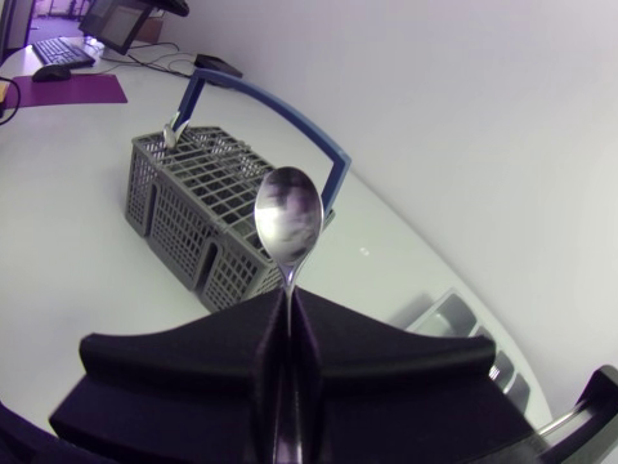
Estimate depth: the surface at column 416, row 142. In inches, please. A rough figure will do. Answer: 28
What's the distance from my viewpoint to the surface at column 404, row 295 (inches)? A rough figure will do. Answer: 20
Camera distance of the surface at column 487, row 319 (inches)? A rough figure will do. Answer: 24
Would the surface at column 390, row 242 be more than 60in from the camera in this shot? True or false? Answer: False
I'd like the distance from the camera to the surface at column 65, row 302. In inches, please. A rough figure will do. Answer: 9
